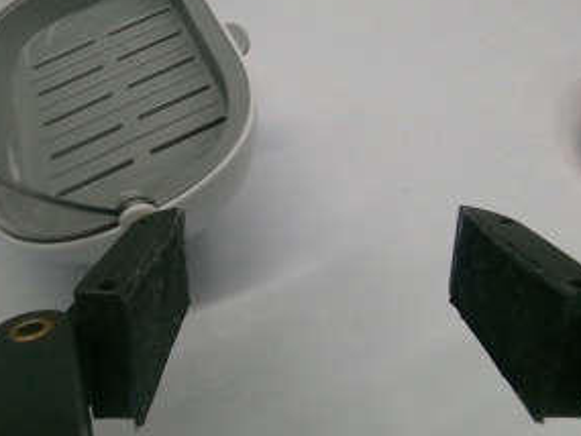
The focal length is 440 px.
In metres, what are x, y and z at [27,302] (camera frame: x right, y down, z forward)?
(-0.085, 0.027, 0.140)

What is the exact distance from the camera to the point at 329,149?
195 mm

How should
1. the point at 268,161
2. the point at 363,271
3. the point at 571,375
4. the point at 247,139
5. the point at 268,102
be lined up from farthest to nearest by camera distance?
the point at 268,102 > the point at 268,161 > the point at 363,271 > the point at 247,139 > the point at 571,375

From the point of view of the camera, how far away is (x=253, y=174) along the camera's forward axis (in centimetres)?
18.2

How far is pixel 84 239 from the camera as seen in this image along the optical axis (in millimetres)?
108

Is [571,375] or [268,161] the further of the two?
[268,161]

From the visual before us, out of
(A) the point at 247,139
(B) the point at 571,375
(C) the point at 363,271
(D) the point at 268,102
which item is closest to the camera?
(B) the point at 571,375

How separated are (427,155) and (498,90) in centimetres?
6.9

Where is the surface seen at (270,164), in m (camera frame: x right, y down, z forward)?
(-0.009, -0.023, 0.186)

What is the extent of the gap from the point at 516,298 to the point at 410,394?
0.07 m

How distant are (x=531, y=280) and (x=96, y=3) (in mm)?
186

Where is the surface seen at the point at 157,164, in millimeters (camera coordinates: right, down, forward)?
(-41, -17, 134)

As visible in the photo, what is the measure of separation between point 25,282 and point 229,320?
0.227ft

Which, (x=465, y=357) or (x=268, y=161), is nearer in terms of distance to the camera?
(x=465, y=357)

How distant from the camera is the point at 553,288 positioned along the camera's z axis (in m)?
0.07

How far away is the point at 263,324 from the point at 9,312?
81mm

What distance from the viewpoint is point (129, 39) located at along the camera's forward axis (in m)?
0.16

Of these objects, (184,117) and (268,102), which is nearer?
(184,117)

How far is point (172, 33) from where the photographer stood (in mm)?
161

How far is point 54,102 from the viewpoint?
0.15m

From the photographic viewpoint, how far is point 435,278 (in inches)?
6.45

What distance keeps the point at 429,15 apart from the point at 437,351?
0.680 feet

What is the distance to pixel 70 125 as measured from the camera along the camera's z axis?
14.7 centimetres
